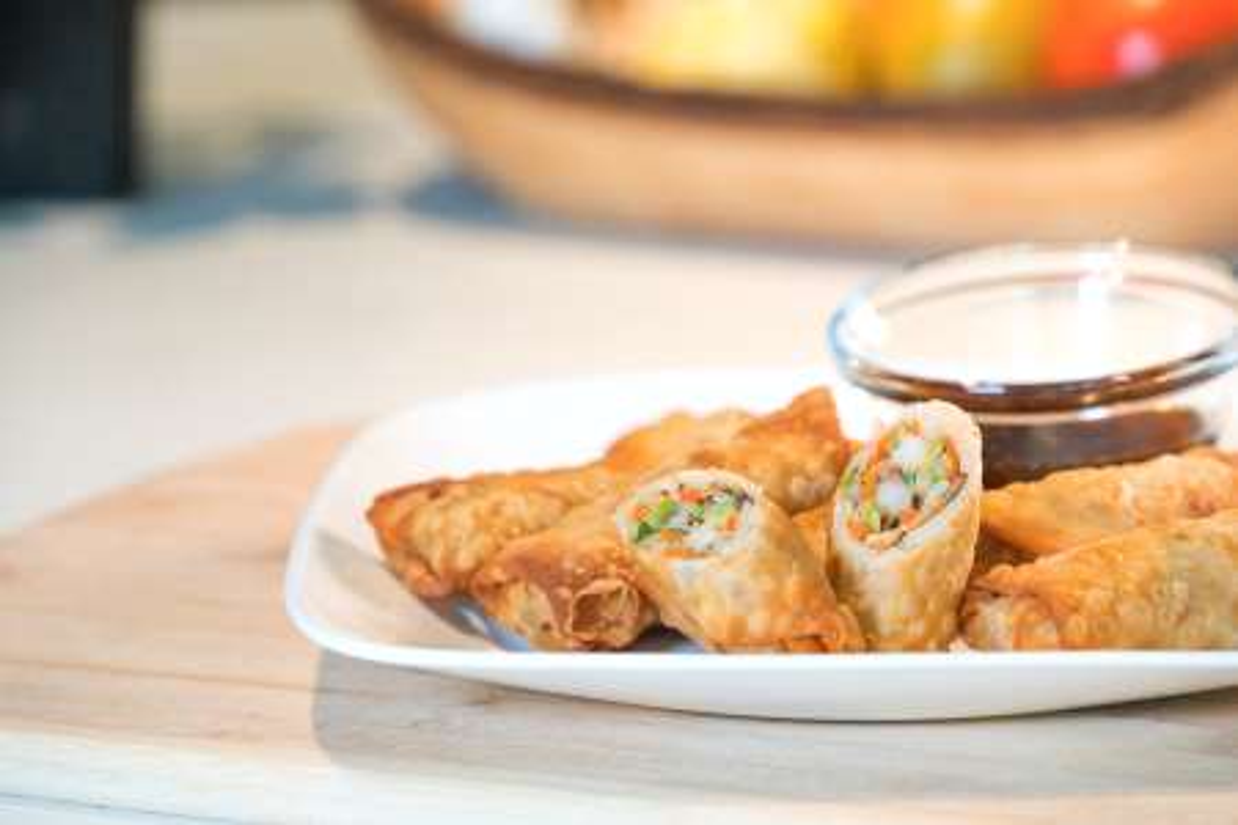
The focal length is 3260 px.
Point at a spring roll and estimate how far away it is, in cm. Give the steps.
Position in the image: (515, 501)
Edge pixels: (383, 554), (746, 413)
Size in pixels = √((746 - 383)² + (554 - 413)²) = 389 px
True size ≈ 8.4 cm
Distance from the camera = focal length · true size / size in pixels = 3260 · 8.4 / 389 = 70.4 cm
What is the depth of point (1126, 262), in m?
0.780
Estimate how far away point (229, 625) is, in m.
0.704
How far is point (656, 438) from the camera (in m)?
0.739
